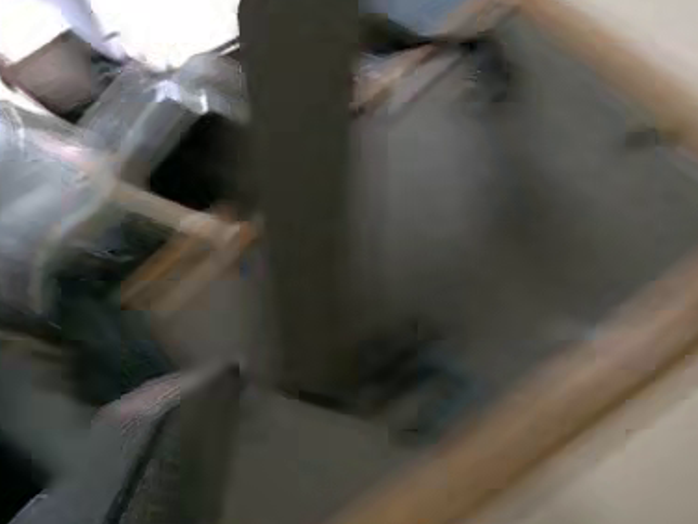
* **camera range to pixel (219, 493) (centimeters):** 9.8
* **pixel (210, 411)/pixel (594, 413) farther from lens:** pixel (594, 413)
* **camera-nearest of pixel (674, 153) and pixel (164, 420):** pixel (164, 420)
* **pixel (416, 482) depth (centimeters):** 16.1
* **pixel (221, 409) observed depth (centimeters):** 9.8
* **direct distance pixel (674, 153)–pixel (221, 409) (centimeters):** 13.4
